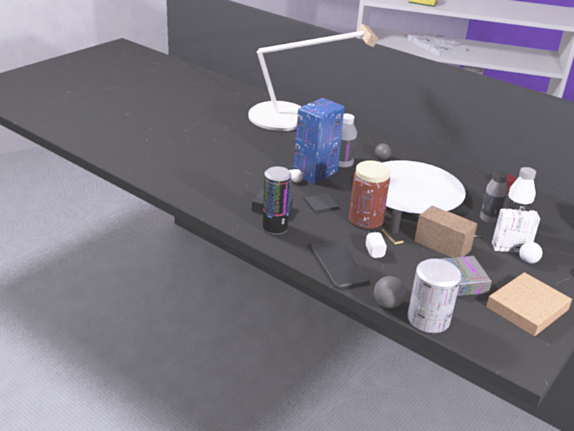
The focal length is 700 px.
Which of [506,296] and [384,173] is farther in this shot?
[384,173]

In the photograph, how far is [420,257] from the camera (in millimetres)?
1396

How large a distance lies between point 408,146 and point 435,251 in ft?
1.52

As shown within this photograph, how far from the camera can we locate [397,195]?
1589mm

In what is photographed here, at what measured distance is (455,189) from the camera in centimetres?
160.4

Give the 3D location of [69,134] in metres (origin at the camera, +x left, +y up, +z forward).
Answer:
(0.546, 0.202, 1.756)

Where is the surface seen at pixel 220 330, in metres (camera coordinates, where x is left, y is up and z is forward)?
(0.233, -0.402, 2.458)

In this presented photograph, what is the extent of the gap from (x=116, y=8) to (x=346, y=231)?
2364mm

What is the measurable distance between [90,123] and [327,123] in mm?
652

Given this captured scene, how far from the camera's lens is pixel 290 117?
1.87m

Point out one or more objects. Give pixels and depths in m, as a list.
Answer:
- bulb (296,175): 1.598 m
- jar (369,195): 1.420 m

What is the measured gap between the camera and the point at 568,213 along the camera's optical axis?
1571mm

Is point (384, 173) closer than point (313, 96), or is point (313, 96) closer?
point (384, 173)

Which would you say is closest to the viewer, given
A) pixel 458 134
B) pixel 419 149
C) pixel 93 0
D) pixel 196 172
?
pixel 196 172

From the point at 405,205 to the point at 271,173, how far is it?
0.35 metres

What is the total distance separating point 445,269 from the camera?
1.18 metres

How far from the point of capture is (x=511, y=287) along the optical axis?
1.29m

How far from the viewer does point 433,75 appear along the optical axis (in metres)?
1.95
